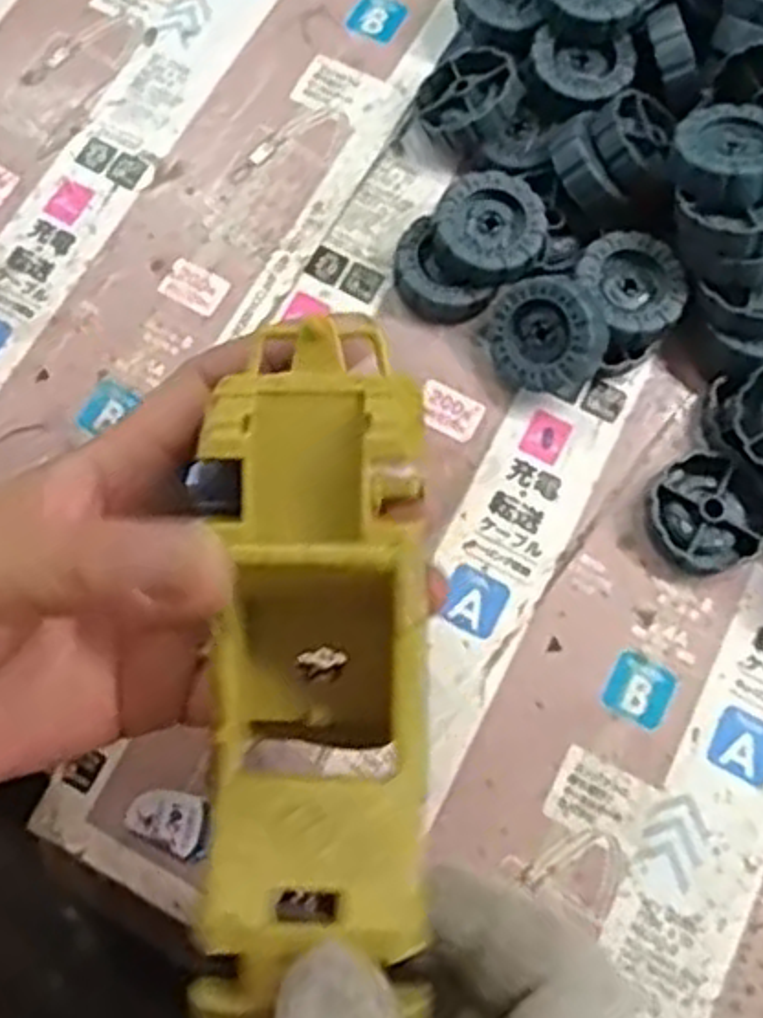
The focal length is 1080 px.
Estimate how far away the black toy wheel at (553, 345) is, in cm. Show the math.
Endpoints: (548, 274), (548, 397)
Physical span: about 4.2 cm
Span in pixels = 397 - 274 = 123 px
Distance from the camera = focal length * physical span / span in pixels = 1080 * 4.2 / 123 = 36.9 cm
